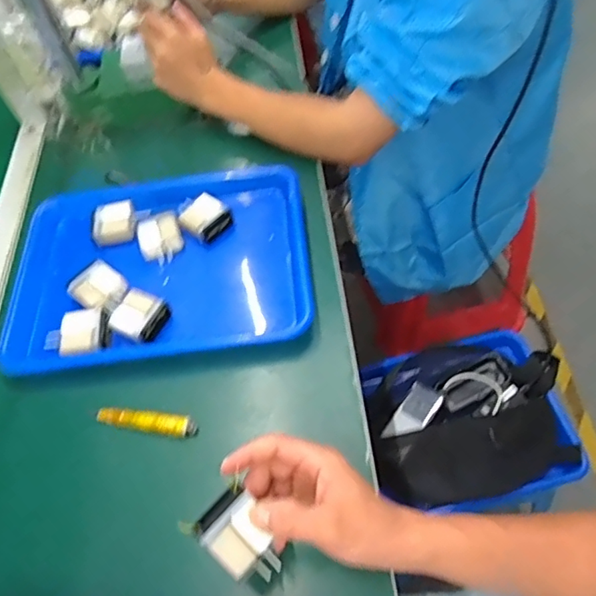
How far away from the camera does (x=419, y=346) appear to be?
4.256 feet

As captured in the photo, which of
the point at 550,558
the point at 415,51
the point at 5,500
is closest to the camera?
the point at 550,558

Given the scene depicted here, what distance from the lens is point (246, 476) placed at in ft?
1.373

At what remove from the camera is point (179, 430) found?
0.501 m

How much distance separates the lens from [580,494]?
3.574 ft

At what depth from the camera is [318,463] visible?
39.9cm

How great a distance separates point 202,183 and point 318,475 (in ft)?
1.351

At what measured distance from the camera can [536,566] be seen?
393mm

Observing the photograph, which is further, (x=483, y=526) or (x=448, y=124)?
(x=448, y=124)

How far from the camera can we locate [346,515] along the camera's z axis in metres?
0.377

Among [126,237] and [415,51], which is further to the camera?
[126,237]

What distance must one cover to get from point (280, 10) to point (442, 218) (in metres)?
0.446

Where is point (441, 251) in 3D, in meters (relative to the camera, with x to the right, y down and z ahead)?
(0.241, -0.077, 0.890)

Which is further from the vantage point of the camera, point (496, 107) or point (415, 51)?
point (496, 107)

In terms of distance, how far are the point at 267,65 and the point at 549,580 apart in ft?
2.217

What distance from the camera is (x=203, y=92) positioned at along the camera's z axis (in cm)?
71.7

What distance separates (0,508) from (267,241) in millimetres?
390

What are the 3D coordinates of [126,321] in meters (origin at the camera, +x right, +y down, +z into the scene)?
(-0.182, 0.025, 0.560)

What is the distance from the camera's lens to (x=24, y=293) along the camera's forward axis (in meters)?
0.603

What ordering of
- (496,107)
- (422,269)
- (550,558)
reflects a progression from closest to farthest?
(550,558), (496,107), (422,269)

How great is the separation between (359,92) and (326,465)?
1.411 feet

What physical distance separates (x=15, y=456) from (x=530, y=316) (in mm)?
1249

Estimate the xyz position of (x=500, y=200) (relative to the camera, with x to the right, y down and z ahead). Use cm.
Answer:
(33.5, -16.1, 87.9)
